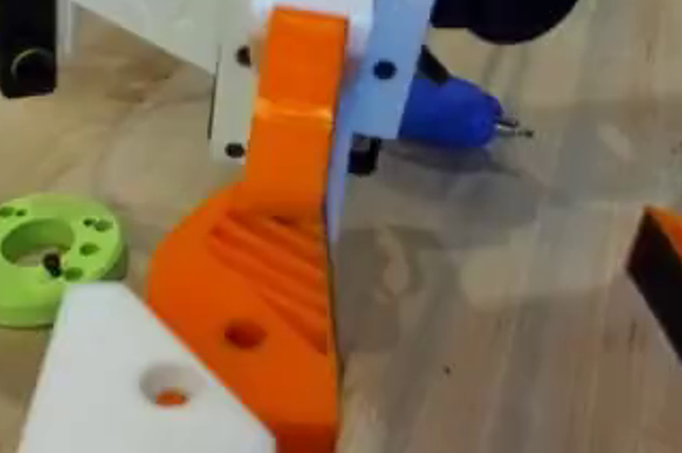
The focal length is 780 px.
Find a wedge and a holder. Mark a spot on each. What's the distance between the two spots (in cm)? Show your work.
Wedge: pixel (274, 287), depth: about 16.5 cm
Holder: pixel (26, 291), depth: about 37.8 cm
Offset in the image plane: about 12.2 cm
Depth offset = 37.8 - 16.5 = 21.3 cm
Distance = sqrt(offset in the image plane^2 + depth offset^2) = sqrt(12.2^2 + 21.3^2) = 24.5 cm
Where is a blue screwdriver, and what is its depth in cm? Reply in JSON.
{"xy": [452, 120], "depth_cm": 47.7}
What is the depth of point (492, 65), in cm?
59.4
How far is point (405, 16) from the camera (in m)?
0.25
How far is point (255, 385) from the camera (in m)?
0.14
